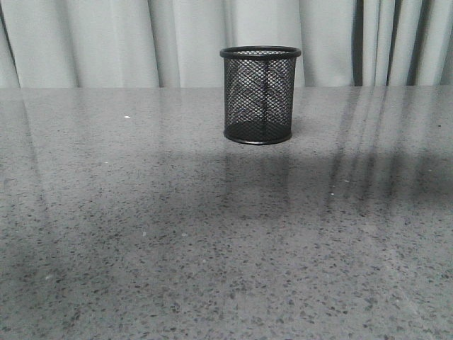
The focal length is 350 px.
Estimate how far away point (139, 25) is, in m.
0.627
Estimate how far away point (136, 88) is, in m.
0.672
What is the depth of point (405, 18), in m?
0.651
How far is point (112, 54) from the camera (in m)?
0.691
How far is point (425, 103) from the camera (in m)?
0.692
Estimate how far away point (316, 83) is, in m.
0.715
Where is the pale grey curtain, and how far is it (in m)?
(44, 43), 0.637 m
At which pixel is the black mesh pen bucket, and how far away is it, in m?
(262, 116), 0.371 m
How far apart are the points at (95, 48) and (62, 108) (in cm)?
13.5
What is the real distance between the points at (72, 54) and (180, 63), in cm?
20.8
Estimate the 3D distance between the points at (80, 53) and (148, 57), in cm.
15.2
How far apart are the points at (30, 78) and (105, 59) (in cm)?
14.4
